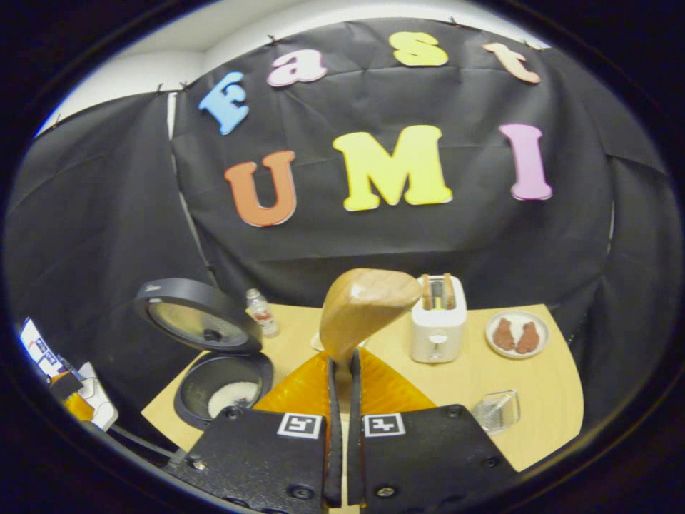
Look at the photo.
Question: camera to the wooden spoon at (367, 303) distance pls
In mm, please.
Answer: Around 86 millimeters.

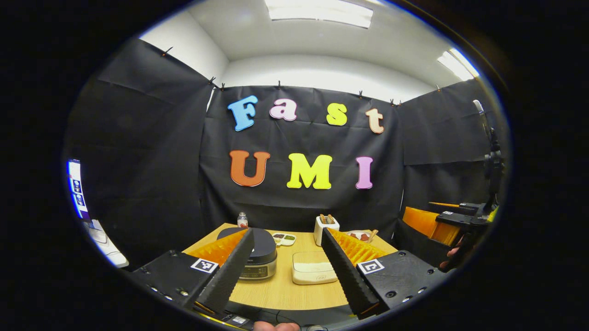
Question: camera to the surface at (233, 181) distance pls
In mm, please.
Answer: Around 1064 millimeters.

